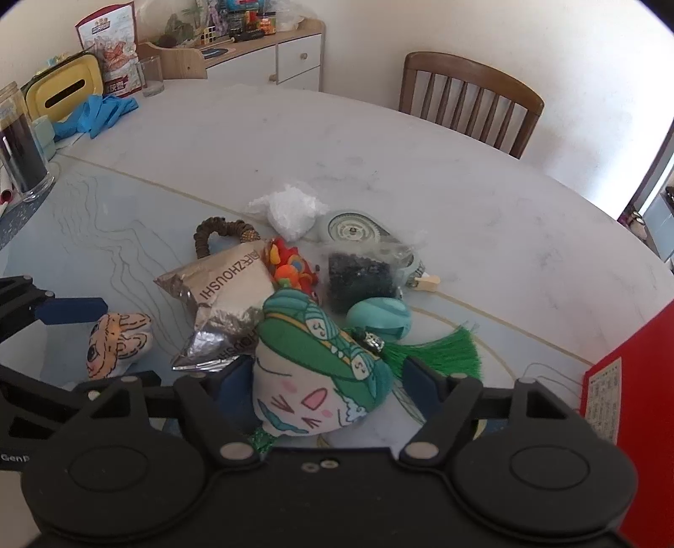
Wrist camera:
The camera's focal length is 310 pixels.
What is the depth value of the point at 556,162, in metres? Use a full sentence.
From the lens, the point at 556,162 is about 0.835 m away.
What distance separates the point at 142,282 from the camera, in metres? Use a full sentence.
Measured from the camera, the point at 142,282 is 0.213 m away.
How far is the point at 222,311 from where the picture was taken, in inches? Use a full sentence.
Relative to the camera, the point at 222,311 sits at a depth of 6.2 in.
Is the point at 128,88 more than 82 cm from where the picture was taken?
No.
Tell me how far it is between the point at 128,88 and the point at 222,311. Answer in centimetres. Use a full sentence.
distance from the point at 128,88 to the point at 222,311 is roughly 66.8 cm
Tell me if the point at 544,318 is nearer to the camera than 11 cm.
No.
